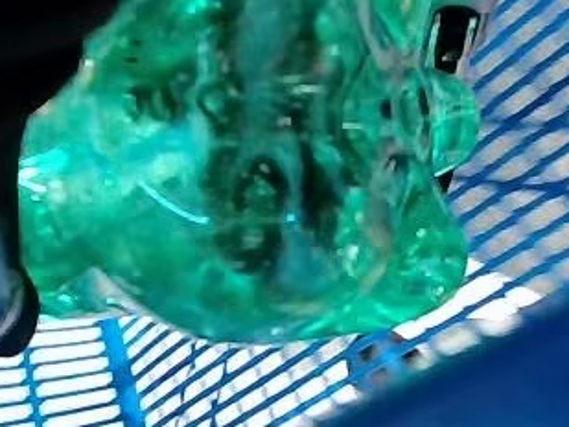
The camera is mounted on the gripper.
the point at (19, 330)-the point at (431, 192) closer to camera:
point at (19, 330)
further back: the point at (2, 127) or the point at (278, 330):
point at (278, 330)
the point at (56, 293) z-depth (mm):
114
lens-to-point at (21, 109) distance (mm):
62
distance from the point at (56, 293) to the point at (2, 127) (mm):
60
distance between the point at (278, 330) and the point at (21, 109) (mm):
65
